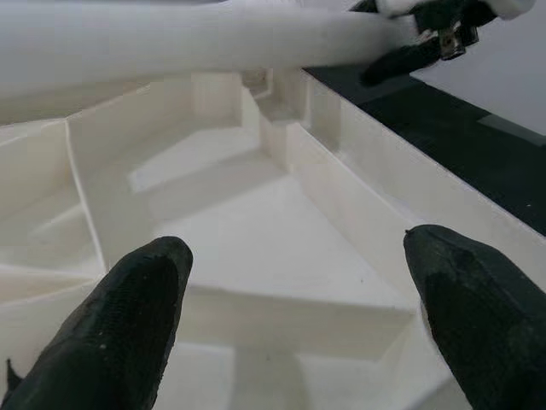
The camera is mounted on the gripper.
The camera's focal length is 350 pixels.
The depth of pixel (x=323, y=259) is 17.4 cm.
Ranking pixel (x=455, y=107) and pixel (x=194, y=130) by depth, the farther comes out as pixel (x=455, y=107).
Pixel (x=162, y=359) and pixel (x=299, y=43) are 22.6 cm apart.
Given pixel (x=276, y=149) and pixel (x=508, y=376), the farther one from the lens is pixel (x=276, y=149).
The estimated depth of pixel (x=299, y=43) from the camera is 24.4 cm.
The segment joining pixel (x=508, y=376) and pixel (x=194, y=130) has a length of 24.9 cm.
